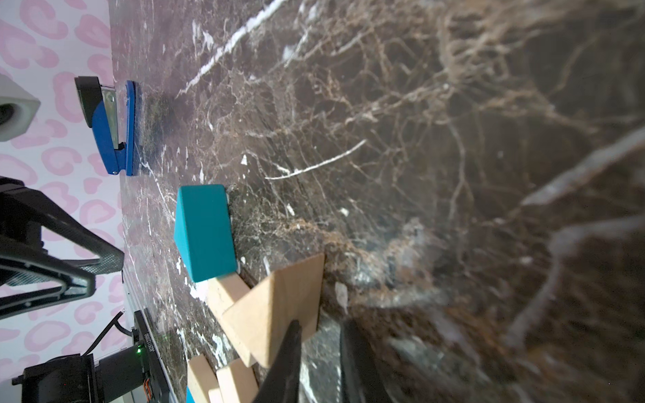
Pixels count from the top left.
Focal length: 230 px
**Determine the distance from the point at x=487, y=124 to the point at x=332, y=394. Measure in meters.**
~0.120 m

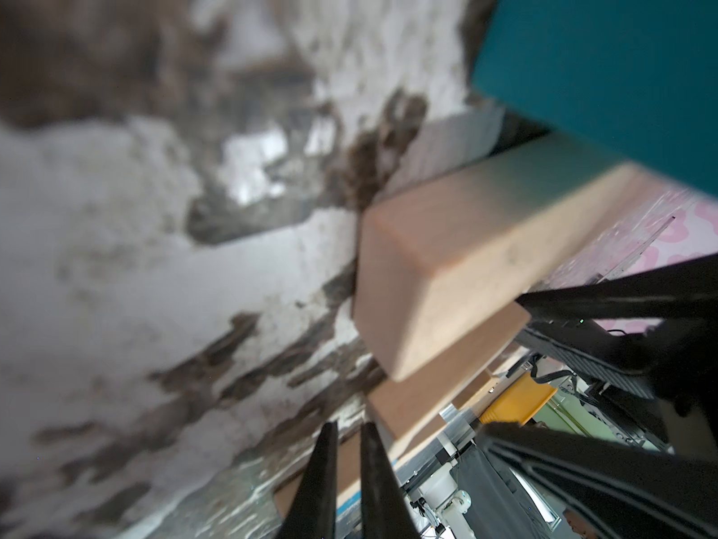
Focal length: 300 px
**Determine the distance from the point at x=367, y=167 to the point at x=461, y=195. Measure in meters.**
~0.015 m

